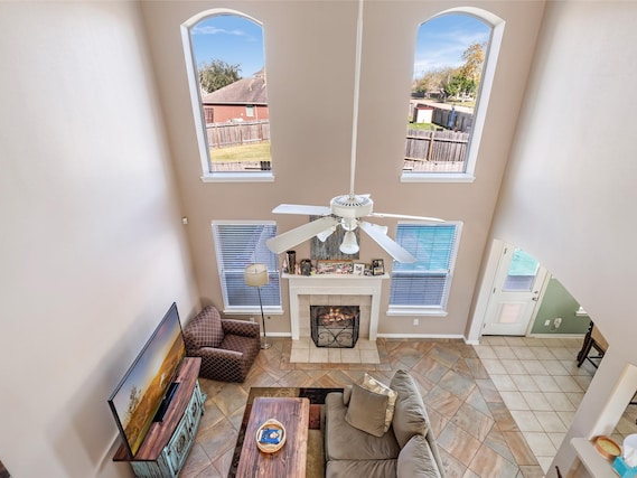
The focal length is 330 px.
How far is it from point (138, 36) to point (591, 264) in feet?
18.4

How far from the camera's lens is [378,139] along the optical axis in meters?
4.63

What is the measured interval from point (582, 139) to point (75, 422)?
5559mm

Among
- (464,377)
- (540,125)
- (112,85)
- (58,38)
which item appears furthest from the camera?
(464,377)

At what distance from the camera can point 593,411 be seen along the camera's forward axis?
11.0ft

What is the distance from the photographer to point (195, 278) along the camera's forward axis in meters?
5.66

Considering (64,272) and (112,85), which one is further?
(112,85)

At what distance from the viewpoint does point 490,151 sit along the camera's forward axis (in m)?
4.74

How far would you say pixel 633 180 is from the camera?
2823mm

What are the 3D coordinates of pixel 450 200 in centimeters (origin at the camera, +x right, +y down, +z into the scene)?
(203, -59, 506)

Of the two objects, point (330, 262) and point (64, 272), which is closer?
point (64, 272)

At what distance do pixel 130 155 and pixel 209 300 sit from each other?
303 centimetres

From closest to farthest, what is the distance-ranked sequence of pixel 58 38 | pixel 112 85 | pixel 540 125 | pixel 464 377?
pixel 58 38 < pixel 112 85 < pixel 540 125 < pixel 464 377

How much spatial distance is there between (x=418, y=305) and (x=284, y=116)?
156 inches

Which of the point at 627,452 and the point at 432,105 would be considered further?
the point at 432,105

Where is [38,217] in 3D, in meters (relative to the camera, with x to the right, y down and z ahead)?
(-2.18, -0.17, 2.52)

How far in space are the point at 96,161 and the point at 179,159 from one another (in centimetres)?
169

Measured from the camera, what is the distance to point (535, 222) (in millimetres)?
4179

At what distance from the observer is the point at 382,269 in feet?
18.0

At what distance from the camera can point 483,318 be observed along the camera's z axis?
5.83 metres

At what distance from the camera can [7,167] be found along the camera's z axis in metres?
2.28

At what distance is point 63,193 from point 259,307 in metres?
3.80

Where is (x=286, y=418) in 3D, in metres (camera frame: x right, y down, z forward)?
(-0.40, 2.21, 4.03)
